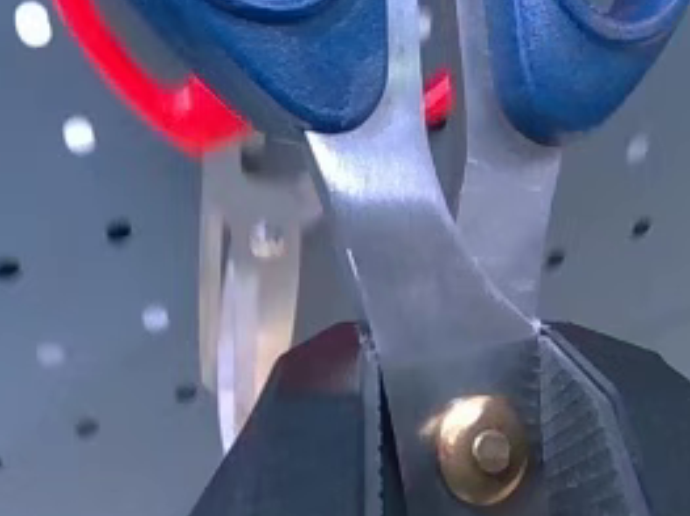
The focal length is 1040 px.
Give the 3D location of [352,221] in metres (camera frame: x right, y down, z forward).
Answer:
(0.001, -0.003, 0.096)

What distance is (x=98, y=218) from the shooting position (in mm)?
207

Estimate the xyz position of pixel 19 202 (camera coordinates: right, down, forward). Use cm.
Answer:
(-6.3, -1.1, 20.1)

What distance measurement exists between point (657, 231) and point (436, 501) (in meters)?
0.173

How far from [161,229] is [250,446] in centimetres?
13.7

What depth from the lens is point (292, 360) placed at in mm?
96

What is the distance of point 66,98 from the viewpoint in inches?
7.51

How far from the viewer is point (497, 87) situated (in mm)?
103

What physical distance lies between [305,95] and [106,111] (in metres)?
0.113

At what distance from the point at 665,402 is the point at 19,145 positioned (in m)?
0.144

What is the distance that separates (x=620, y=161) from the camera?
238 millimetres

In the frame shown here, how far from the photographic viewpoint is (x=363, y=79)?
9.2 cm

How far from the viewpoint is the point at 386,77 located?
95 millimetres

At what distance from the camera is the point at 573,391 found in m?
0.089

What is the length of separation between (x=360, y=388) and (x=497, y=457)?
0.018 metres

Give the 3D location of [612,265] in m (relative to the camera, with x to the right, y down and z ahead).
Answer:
(0.067, 0.002, 0.257)

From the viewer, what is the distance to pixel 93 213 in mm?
206

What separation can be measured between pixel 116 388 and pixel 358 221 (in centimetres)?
15.3
